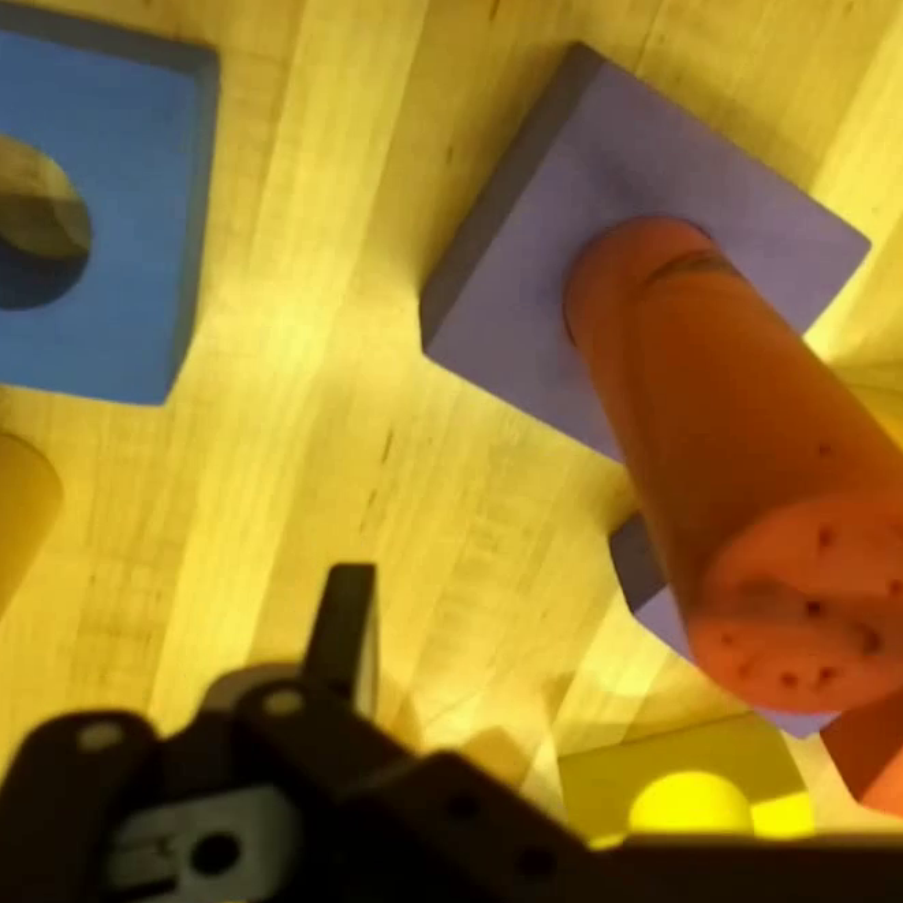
the long red cylinder located at (806, 537) aperture needed = 3 cm.
the long red cylinder located at (806, 537) distance from lens = 12 cm.
